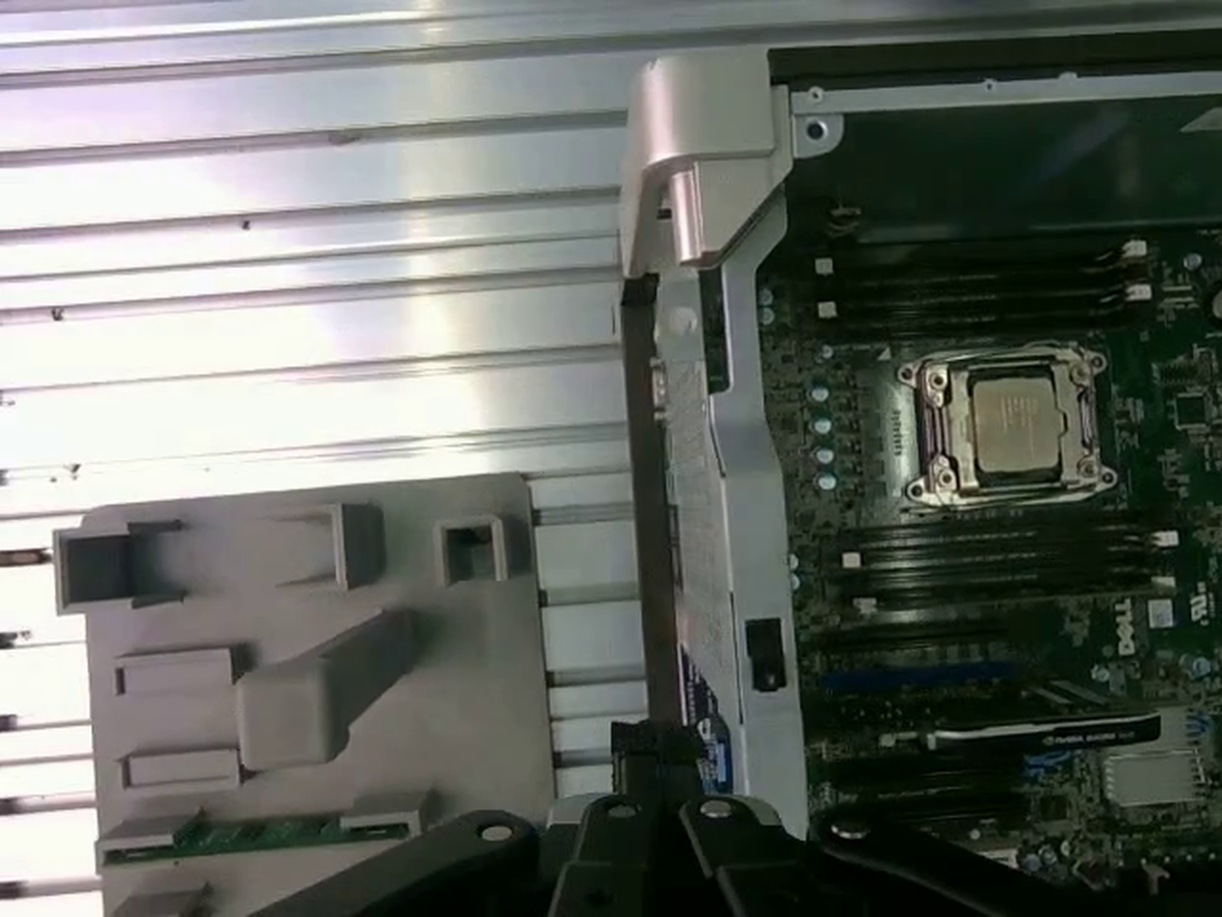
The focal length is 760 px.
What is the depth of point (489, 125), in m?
0.38
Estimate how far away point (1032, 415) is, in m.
0.35
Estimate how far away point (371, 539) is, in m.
0.36
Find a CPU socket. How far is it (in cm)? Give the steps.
Position in the image: (1007, 425)
Edges: (921, 431), (1094, 420)
Span in pixels = √((1094 - 921)² + (431 - 420)²) = 173 px
True span ≈ 8.4 cm
Distance = focal length × true span / span in pixels = 760 × 8.4 / 173 = 36.9 cm
